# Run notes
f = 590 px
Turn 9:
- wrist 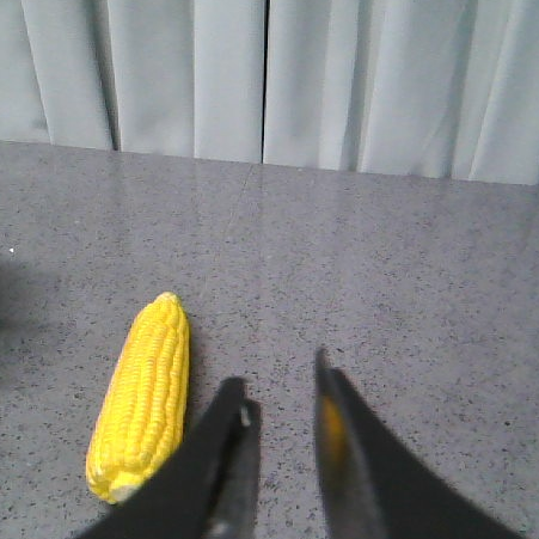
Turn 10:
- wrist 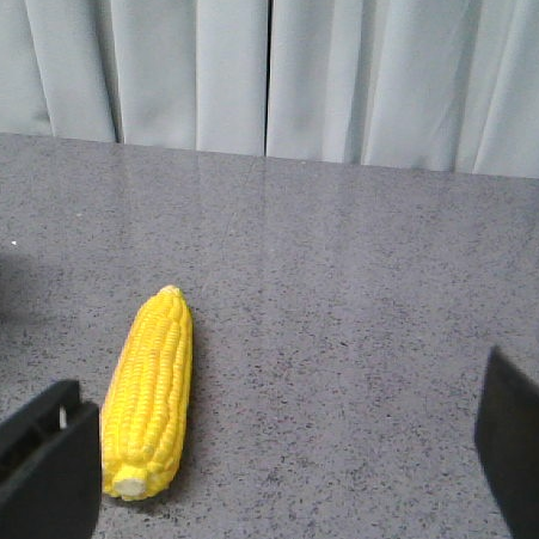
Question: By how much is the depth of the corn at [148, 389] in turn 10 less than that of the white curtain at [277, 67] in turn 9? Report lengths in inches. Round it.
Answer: 14

